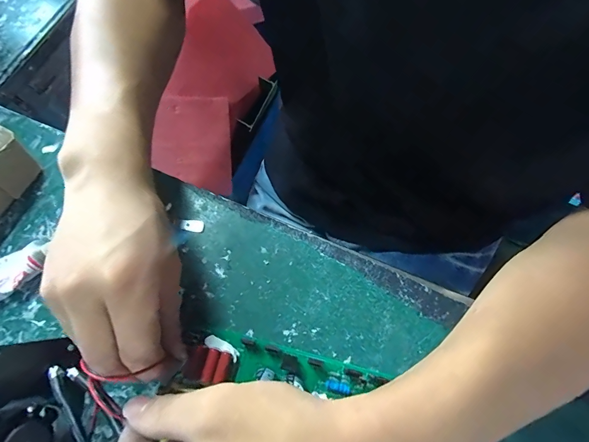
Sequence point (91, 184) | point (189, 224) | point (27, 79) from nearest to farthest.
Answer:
point (91, 184) < point (189, 224) < point (27, 79)

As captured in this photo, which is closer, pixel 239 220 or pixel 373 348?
pixel 373 348

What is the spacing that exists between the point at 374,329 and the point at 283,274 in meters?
0.08

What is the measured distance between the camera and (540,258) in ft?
0.69

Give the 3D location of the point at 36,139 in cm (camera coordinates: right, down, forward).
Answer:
(-23.9, -7.5, 29.8)

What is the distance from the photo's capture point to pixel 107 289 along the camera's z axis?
161 millimetres

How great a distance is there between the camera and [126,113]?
22.2 centimetres

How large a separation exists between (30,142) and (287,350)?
0.30m

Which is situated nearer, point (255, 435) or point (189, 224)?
point (255, 435)

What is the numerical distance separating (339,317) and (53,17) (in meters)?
0.43

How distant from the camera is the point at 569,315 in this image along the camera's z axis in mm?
172

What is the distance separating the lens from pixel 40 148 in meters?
0.30

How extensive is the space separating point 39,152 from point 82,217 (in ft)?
0.53

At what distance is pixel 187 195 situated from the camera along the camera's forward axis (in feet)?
0.91

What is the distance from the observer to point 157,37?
263 mm

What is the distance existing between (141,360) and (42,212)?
0.18 metres

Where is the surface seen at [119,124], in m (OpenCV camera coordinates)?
(-0.119, -0.065, 0.218)

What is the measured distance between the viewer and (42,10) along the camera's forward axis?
34.6 centimetres

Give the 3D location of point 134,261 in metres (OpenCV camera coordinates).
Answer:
(-0.085, 0.021, 0.171)

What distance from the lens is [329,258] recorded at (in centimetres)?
26.0

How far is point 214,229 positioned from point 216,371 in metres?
0.11

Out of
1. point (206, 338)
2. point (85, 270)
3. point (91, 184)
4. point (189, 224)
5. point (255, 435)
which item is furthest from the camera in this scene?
point (189, 224)

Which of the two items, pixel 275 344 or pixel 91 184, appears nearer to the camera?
pixel 91 184
